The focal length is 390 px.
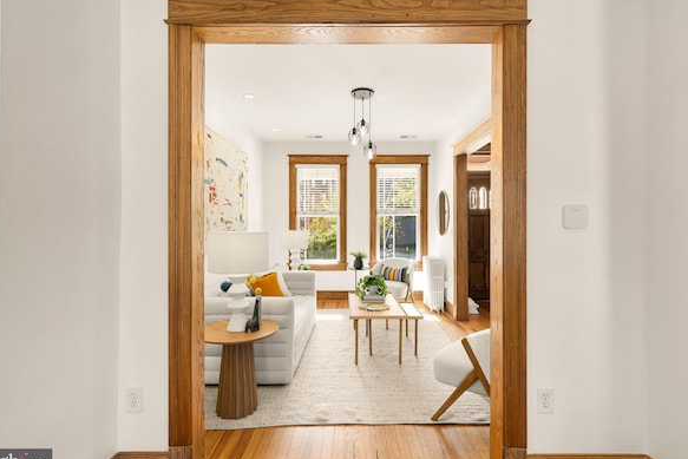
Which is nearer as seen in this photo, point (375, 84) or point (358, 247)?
point (375, 84)

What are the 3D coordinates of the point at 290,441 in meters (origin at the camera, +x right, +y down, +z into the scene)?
(-0.33, 1.31, 2.42)

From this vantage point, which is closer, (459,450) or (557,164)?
(557,164)

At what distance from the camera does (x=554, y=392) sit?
194 cm

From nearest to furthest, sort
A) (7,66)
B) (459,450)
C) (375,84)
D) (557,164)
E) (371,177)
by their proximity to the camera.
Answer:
(7,66), (557,164), (459,450), (375,84), (371,177)

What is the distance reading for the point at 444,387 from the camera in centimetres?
317

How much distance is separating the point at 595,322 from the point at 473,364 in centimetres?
77

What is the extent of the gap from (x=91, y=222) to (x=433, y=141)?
232 inches

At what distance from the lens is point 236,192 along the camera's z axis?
16.7 feet

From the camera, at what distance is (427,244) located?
273 inches

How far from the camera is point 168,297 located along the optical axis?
196 centimetres

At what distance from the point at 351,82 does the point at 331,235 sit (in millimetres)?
3603

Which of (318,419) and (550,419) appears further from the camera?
(318,419)

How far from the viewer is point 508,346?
1914mm

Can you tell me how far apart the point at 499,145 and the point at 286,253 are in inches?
207

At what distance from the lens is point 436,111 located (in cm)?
488

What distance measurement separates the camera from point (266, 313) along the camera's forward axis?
321 centimetres

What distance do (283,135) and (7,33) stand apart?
5.03 meters

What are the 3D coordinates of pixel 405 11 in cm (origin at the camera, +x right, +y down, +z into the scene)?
(31, -108, 191)

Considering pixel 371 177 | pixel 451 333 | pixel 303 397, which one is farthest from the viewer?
pixel 371 177

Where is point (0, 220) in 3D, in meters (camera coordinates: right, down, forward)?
(-1.14, -0.03, 1.30)

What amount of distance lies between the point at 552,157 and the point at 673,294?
32.9 inches

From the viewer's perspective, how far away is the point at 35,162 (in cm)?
145
